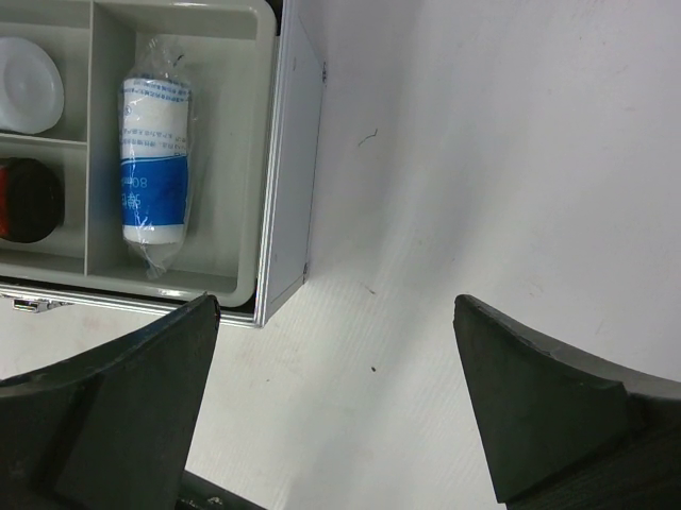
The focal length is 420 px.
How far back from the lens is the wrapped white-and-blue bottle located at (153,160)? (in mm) 206
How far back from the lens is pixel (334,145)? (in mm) 298
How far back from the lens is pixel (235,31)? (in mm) 208
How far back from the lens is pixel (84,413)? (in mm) 71
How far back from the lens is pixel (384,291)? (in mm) 308
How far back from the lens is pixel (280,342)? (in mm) 322
